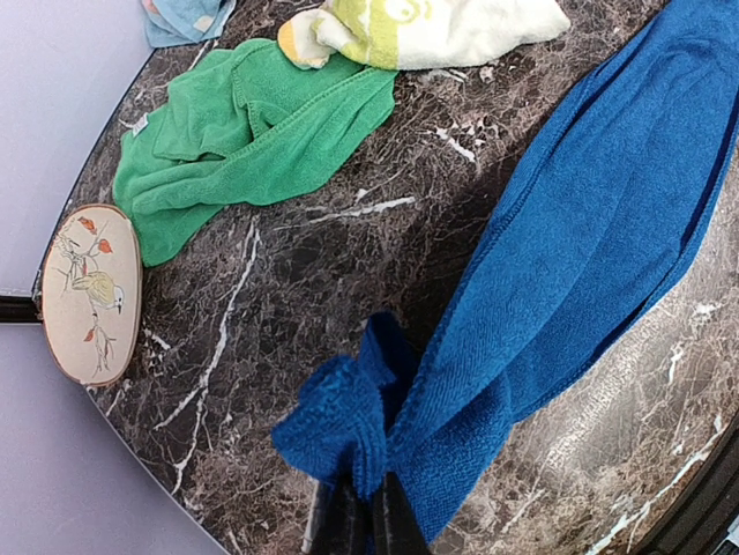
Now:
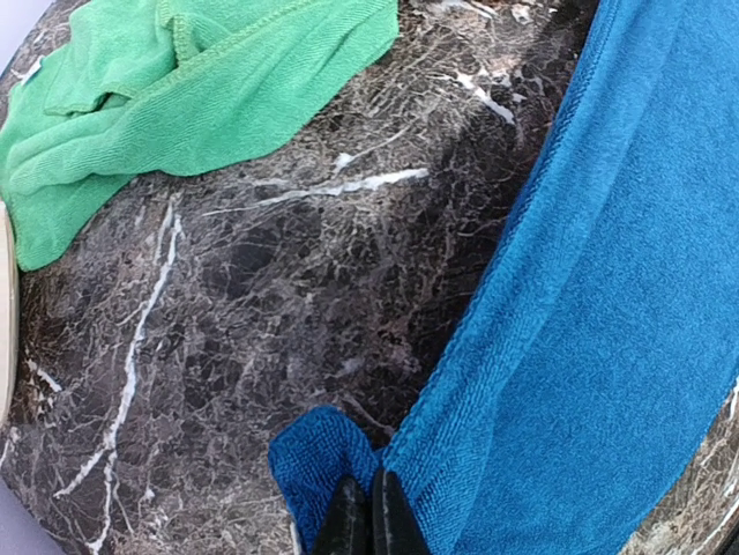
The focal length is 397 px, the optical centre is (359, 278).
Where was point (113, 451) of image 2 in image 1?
[206, 388]
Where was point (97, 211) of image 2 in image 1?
[201, 226]
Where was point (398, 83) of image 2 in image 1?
[397, 139]
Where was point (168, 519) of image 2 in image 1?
[239, 436]
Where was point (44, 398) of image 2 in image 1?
[155, 355]
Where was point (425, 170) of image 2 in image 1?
[413, 198]
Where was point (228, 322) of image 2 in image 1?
[289, 297]
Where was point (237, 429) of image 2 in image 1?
[292, 367]
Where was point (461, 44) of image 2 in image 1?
[440, 105]
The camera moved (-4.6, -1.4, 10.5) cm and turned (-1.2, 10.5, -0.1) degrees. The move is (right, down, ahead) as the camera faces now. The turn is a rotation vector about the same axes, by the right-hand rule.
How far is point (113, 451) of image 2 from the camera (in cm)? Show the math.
Match in image 1: (206, 388)
Lens distortion: too large to triangulate
Depth ≈ 19.3 cm
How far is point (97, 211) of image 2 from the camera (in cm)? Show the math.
Match in image 1: (201, 226)
Lens distortion: too large to triangulate
Depth ≈ 20.2 cm
